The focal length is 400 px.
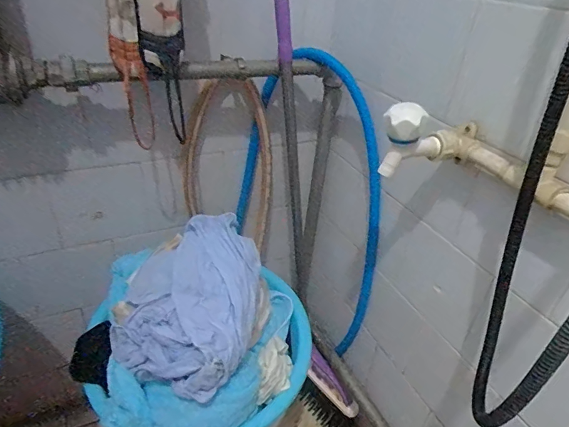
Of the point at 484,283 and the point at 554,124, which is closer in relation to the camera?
the point at 554,124

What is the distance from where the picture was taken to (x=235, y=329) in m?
0.511

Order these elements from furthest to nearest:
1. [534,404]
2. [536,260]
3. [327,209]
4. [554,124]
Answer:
[327,209] → [534,404] → [536,260] → [554,124]

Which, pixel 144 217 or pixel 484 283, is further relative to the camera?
pixel 144 217

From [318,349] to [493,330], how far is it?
54.3 cm

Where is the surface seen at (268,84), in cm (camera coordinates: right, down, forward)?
(-2.7, -22.3, 69.8)

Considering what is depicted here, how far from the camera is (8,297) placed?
74.5 centimetres

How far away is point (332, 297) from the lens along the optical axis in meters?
0.944

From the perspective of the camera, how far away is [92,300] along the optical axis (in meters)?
0.817

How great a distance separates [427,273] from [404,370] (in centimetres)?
24.6

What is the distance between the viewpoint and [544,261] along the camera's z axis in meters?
0.434

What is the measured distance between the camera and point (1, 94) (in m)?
0.507

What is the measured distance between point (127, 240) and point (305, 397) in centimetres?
57.8

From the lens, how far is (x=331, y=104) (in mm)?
750

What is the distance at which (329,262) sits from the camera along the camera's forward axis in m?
0.928

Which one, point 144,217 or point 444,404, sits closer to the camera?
point 444,404

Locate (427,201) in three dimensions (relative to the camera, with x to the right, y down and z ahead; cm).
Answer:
(21.4, -1.7, 60.1)

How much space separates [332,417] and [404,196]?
0.614m

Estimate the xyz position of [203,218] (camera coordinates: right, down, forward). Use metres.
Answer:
(-0.122, 0.008, 0.608)

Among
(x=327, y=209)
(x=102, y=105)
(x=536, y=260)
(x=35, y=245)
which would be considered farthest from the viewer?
(x=327, y=209)

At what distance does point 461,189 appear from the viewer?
21.20 inches

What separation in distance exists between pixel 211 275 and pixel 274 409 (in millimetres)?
213

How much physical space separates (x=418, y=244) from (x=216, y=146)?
400 mm
